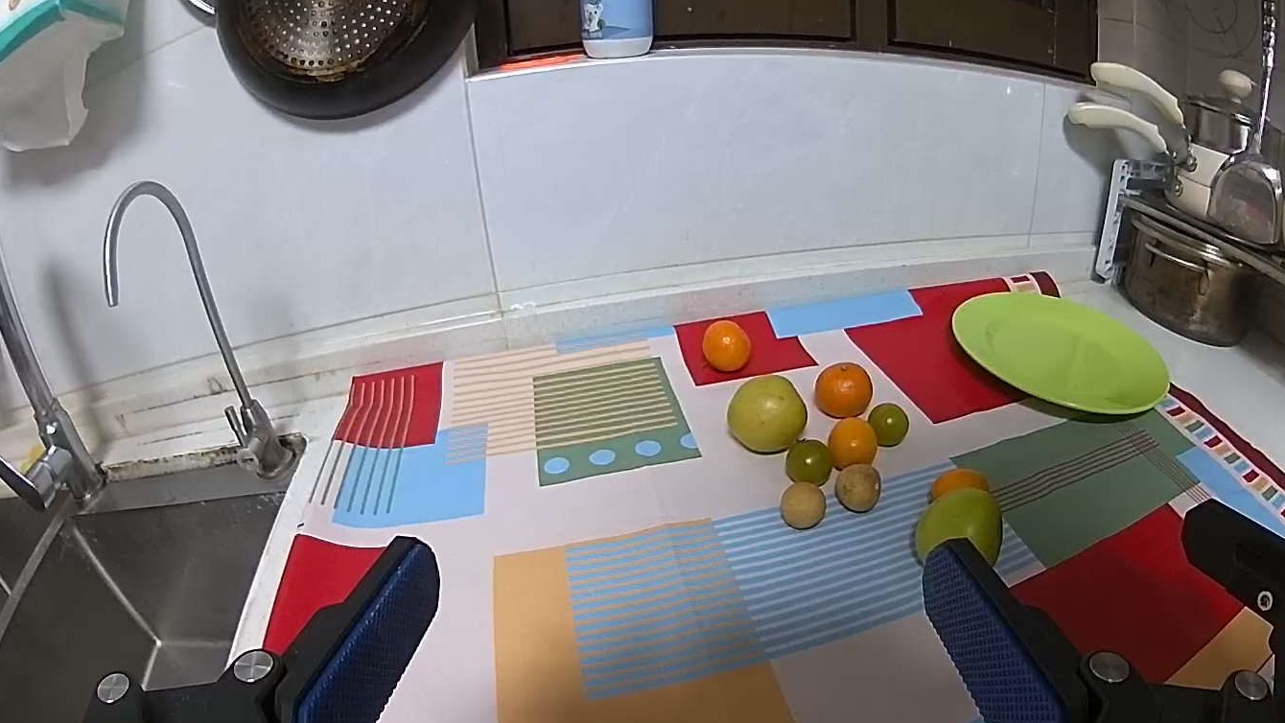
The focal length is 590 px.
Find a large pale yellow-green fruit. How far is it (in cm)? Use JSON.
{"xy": [764, 417], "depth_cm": 36.5}
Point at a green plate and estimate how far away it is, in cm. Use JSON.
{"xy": [1063, 352], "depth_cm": 47.0}
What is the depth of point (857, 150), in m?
0.504
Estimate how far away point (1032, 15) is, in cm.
52.7
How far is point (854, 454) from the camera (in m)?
0.351
